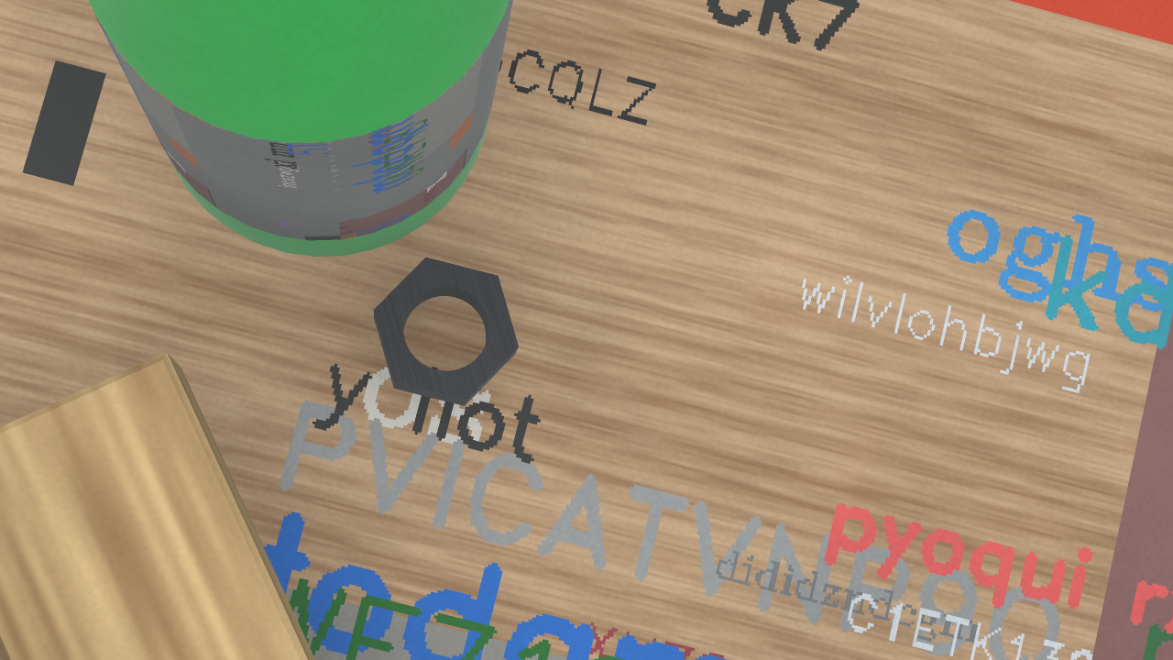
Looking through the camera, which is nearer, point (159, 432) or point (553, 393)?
point (159, 432)

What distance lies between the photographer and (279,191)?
267 millimetres

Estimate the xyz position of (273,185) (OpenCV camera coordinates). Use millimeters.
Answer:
(-40, -18, 263)

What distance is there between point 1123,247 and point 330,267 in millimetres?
125

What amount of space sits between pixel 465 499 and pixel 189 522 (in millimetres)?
45

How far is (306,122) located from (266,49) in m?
0.01

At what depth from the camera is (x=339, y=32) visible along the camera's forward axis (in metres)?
0.21

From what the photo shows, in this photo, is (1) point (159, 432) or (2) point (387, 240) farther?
(2) point (387, 240)

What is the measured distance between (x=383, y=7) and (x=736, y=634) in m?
0.14

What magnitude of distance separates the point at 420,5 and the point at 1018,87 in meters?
0.14

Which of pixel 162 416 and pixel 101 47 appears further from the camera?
pixel 101 47

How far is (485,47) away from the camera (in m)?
0.24

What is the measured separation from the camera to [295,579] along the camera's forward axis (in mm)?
310

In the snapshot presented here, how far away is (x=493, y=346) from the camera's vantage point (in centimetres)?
30.7

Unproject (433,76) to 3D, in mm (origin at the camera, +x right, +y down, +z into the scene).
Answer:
(-17, -28, 227)

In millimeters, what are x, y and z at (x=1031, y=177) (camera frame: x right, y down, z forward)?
(71, -24, 329)

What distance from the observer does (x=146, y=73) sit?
0.23m

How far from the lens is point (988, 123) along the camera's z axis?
32.9 centimetres

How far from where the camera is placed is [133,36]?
22.1 centimetres

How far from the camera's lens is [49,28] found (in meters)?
0.32

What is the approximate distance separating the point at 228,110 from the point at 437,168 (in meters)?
0.06
